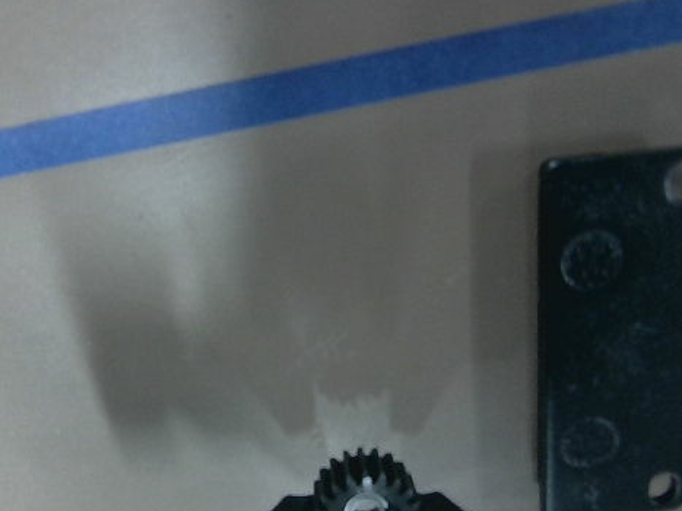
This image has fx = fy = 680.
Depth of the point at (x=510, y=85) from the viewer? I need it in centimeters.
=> It's roughly 14.5 centimeters from the lens.
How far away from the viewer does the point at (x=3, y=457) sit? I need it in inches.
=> It's 6.4 inches away.
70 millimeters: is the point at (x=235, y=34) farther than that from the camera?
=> Yep
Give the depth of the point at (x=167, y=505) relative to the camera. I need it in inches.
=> It's roughly 6.7 inches from the lens.
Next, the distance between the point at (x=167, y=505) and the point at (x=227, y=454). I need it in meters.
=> Close to 0.022 meters.
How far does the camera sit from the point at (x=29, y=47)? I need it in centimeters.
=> Roughly 13.6 centimeters.
